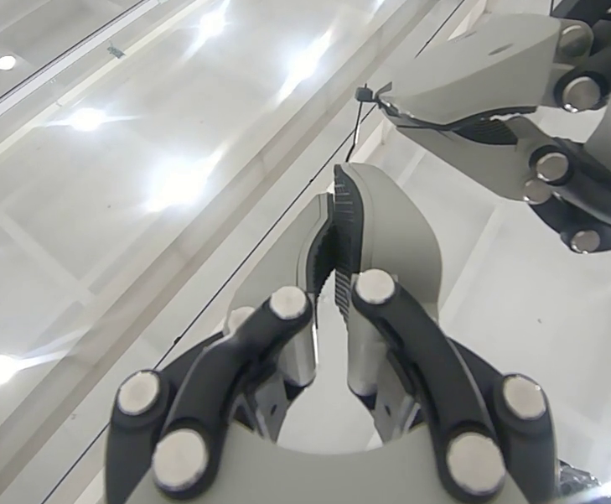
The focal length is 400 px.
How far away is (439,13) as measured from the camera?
4.08m

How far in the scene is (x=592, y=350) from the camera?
10.487ft

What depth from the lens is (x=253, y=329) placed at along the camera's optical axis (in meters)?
0.08

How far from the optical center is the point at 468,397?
68 mm

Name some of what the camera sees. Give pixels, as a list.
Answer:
- thin strand [352, 137]

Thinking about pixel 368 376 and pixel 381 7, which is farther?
pixel 381 7

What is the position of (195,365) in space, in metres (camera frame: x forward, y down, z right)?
(0.080, 0.021, -0.019)

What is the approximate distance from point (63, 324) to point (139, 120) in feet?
6.59

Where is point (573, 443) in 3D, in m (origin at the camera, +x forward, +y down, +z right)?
(3.105, 1.459, 2.073)

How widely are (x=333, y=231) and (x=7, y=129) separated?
442.4cm

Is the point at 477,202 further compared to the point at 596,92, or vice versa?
the point at 477,202

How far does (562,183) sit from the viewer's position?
4.20 inches

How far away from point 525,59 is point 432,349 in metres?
0.07

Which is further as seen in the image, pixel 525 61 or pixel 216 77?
pixel 216 77

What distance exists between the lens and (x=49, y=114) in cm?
354.0

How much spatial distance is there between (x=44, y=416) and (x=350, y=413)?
2829 millimetres

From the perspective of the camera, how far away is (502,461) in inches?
2.59

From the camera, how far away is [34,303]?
12.276 feet
